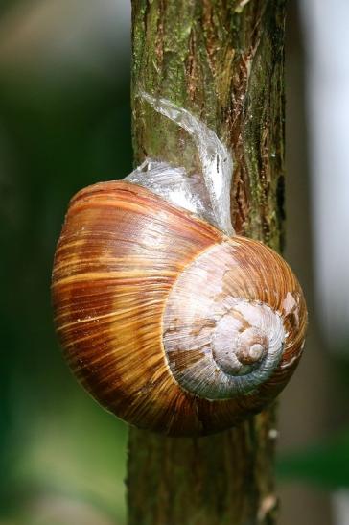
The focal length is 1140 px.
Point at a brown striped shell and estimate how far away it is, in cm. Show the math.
Position in the image: (173, 313)
Edges: (63, 226), (276, 393)
Size in pixels = sqrt((276 - 63)^2 + (393 - 226)^2) = 271 px
Physical size: about 4.0 cm
Depth = focal length * physical size / size in pixels = 1140 * 4.0 / 271 = 16.8 cm
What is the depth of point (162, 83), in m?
0.178
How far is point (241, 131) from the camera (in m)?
0.180
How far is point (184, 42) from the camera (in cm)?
17.5
